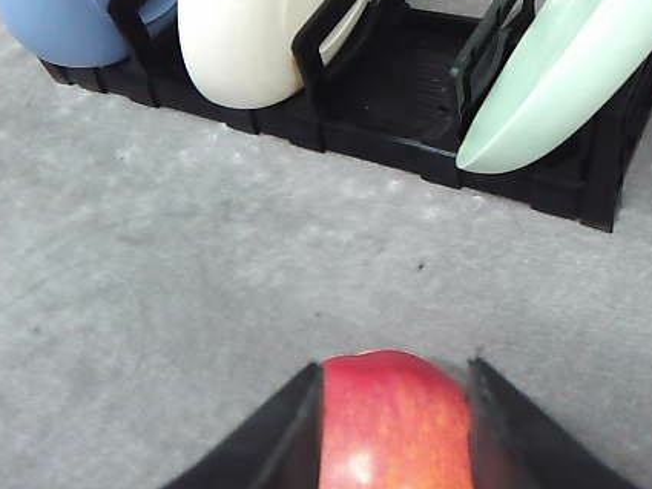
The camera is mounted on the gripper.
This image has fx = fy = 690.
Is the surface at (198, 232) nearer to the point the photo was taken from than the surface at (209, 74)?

No

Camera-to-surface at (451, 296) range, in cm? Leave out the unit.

32.8

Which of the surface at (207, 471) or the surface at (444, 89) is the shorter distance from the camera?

surface at (207, 471)

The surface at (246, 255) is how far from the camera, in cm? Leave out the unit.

37.6

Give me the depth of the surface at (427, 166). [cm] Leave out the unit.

36.4

